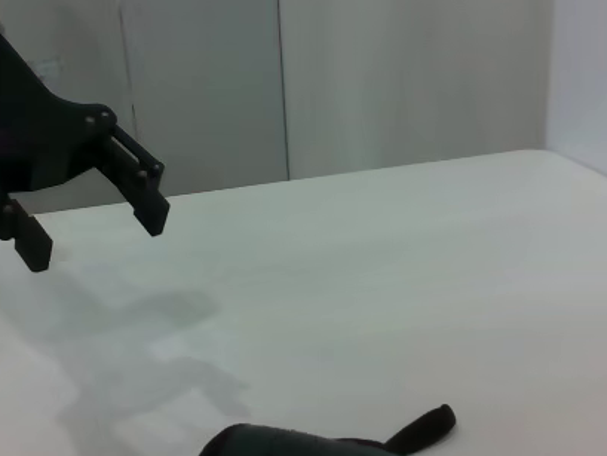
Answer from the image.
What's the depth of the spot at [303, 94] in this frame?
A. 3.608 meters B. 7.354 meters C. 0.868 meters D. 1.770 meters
D
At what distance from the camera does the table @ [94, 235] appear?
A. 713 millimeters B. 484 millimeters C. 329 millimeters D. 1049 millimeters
A
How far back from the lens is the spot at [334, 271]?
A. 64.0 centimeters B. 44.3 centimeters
A
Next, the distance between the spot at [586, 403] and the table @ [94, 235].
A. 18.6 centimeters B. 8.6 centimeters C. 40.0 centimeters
C
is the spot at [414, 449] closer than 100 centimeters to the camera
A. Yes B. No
A
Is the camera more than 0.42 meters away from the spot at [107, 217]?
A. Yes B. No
A
